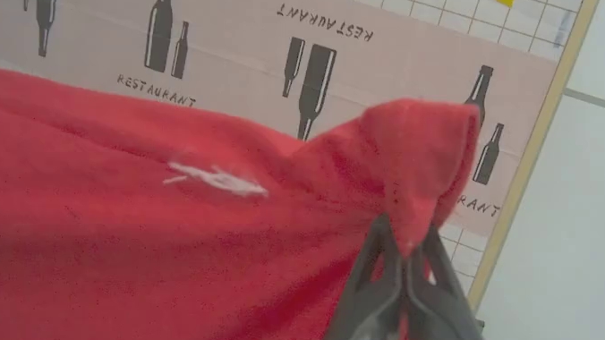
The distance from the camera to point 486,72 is 68.6 cm.
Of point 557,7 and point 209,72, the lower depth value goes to point 557,7.
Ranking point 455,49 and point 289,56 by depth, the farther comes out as point 289,56.
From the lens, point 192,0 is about 87.3 cm away.
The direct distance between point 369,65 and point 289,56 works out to 14.7 cm.
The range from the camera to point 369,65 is 75.9 cm.
